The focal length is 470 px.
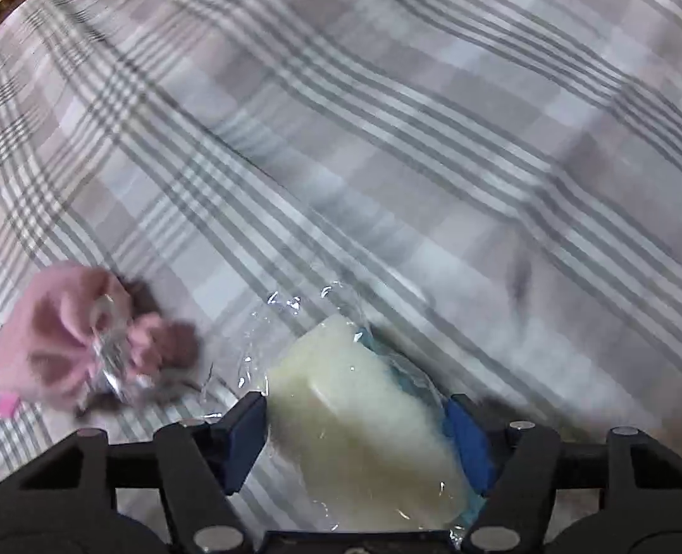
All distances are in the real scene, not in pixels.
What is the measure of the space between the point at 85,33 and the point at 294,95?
21.6 centimetres

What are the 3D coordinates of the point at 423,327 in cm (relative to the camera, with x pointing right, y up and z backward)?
(3.1, -1.9, -17.5)

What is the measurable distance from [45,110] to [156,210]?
0.487 ft

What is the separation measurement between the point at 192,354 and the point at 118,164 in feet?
0.437

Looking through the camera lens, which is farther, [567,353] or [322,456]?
[567,353]

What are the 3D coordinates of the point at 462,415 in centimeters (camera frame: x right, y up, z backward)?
(3.1, -3.6, -11.6)

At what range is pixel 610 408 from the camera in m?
0.144

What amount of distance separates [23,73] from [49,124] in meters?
0.126

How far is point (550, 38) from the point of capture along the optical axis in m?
0.223

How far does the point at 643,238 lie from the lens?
169 millimetres

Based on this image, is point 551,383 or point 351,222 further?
point 351,222

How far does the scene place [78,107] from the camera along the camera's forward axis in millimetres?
263

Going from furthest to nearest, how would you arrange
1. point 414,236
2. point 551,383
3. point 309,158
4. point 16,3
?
1. point 16,3
2. point 309,158
3. point 414,236
4. point 551,383

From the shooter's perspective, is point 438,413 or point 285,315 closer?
point 438,413

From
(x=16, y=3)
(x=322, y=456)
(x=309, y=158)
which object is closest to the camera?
(x=322, y=456)

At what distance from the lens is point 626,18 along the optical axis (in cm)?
19.6

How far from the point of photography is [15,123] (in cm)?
30.0

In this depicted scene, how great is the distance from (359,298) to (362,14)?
179 millimetres

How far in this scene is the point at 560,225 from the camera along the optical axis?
17.8cm

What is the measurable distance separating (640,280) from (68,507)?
195mm

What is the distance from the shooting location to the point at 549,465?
0.241 ft

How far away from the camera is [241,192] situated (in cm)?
23.0

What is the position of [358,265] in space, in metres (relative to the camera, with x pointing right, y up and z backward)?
(0.007, 0.005, -0.195)
